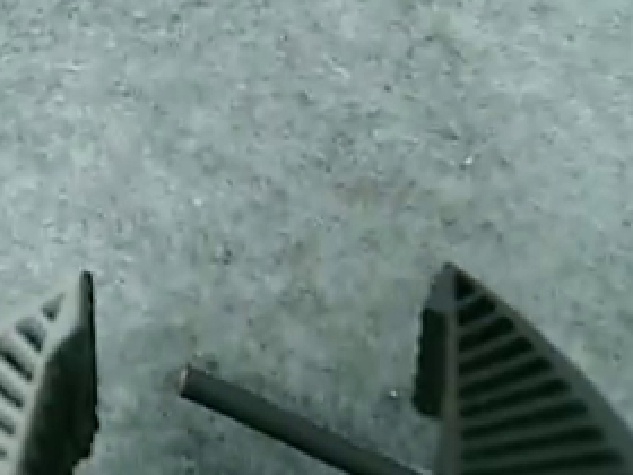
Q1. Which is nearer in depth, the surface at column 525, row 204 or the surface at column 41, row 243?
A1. the surface at column 41, row 243

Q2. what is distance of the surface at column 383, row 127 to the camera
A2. approximately 6.9 inches

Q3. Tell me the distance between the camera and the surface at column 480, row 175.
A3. approximately 7.1 inches

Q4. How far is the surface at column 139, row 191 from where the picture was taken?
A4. approximately 6.3 inches

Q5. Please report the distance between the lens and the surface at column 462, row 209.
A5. approximately 7.0 inches

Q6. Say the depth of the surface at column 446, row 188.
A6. approximately 7.0 inches

